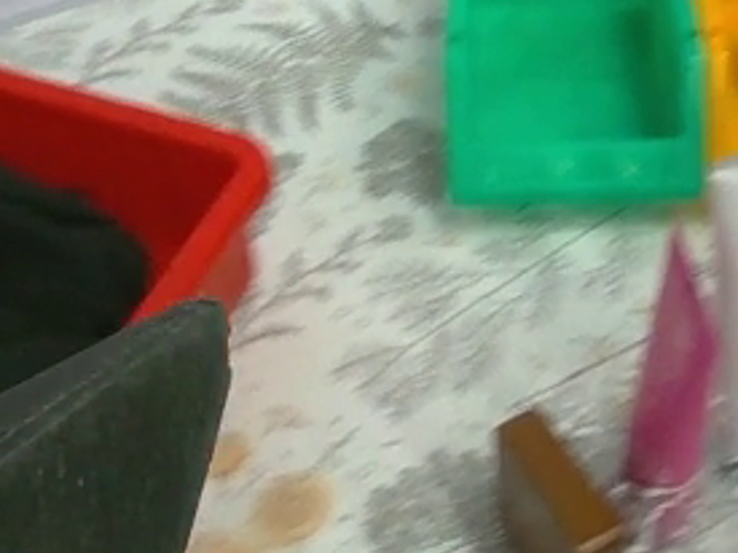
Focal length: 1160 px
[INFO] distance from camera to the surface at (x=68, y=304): 47.8 centimetres.
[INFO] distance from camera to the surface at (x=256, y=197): 48.7 centimetres.
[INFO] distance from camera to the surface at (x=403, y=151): 59.7 centimetres.
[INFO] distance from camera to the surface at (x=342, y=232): 56.9 centimetres.
